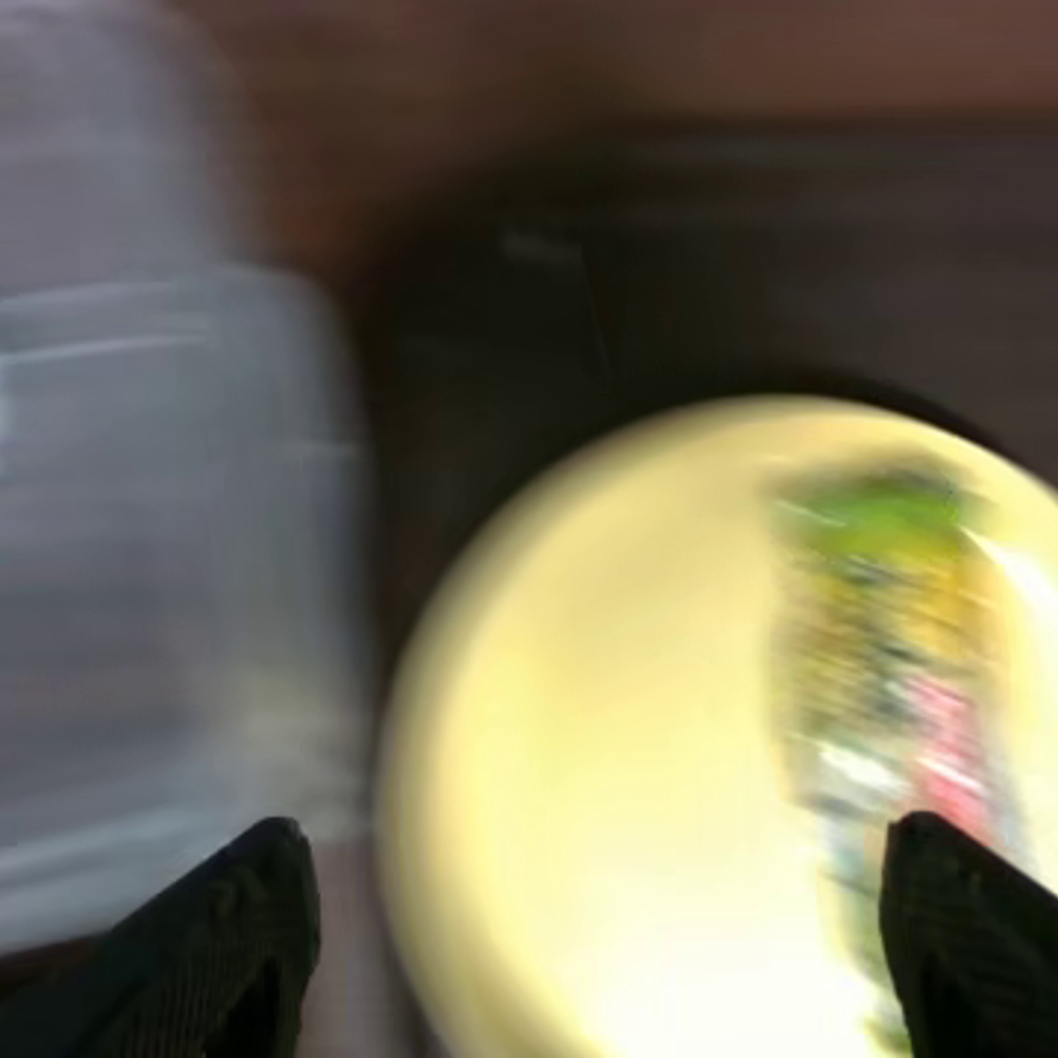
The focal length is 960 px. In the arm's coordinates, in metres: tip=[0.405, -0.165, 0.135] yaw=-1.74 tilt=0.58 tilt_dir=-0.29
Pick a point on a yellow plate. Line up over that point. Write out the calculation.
Yellow plate: pixel (612, 768)
Going straight down, the gripper lands at: (539, 738)
Gap right in the image ~ 0.017 m
Gap up in the image ~ -0.007 m
Image right, in the arm's axes = (cos(yaw), sin(yaw)) = (cos(-1.74), sin(-1.74)) = (-0.168, -0.986)
Image up, in the arm's axes = (-sin(yaw), cos(yaw)) = (0.986, -0.168)
Move = gap right * image right + gap up * image up = 0.017 * (-0.168, -0.986) + (-0.007) * (0.986, -0.168) = (-0.010, -0.016) m
Goal = tip + move = (0.405, -0.165) + (-0.010, -0.016) = (0.395, -0.181) m
Distance to move = sqrt((-0.010)**2 + (-0.016)**2) = 0.019 m
Lined up to begin with (within 0.02 m)? 0.019 < 0.02, so yes
